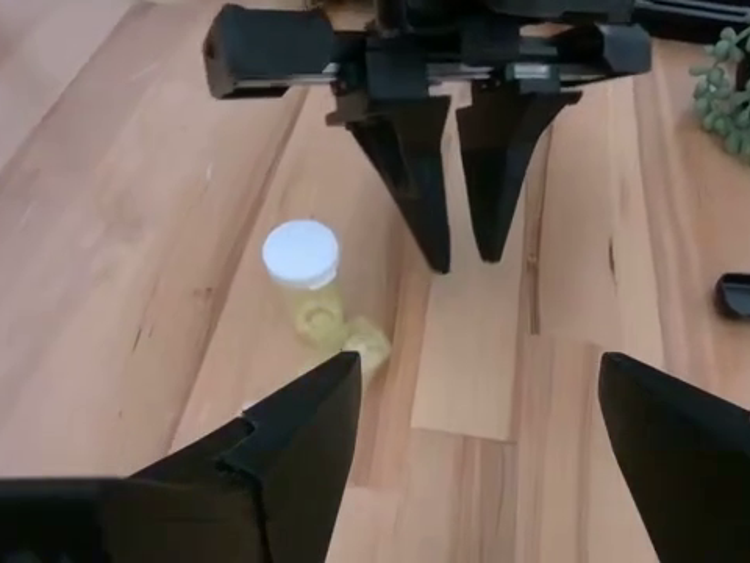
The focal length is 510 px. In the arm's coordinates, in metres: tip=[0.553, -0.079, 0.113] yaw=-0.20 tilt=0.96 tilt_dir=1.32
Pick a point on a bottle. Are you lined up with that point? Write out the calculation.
Bottle: at (302, 243)
Going straight down, the gripper lands at: (444, 487)
Gap right in the picture ≈ -0.056 m
Gap up in the picture ≈ 0.066 m
Picture right, in the arm's axes = (cos(yaw), sin(yaw)) = (cos(-0.20), sin(-0.20)) = (0.980, -0.199)
Picture up, in the arm's axes = (-sin(yaw), cos(yaw)) = (0.199, 0.980)
Move = gap right · picture right + gap up · picture up = -0.056 · (0.980, -0.199) + 0.066 · (0.199, 0.980) = (-0.042, 0.076) m
Target = tip + move = (0.553, -0.079) + (-0.042, 0.076) = (0.511, -0.003) m
Distance to move = √((-0.042)² + 0.076²) = 0.087 m
Lined up (within 0.02 m)? 0.087 ≥ 0.02, so no
